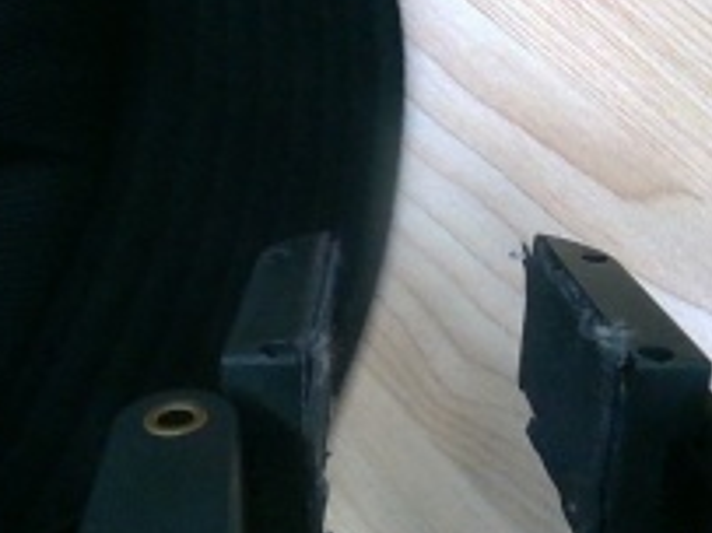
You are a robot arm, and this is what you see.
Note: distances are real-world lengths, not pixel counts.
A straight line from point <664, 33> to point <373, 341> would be 11.0 cm long.
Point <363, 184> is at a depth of 17.4 cm.
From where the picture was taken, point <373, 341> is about 17.0 cm away.
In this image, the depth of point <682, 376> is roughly 7.3 cm.
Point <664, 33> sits 19.5 cm from the camera.
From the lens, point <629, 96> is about 19.0 cm away.
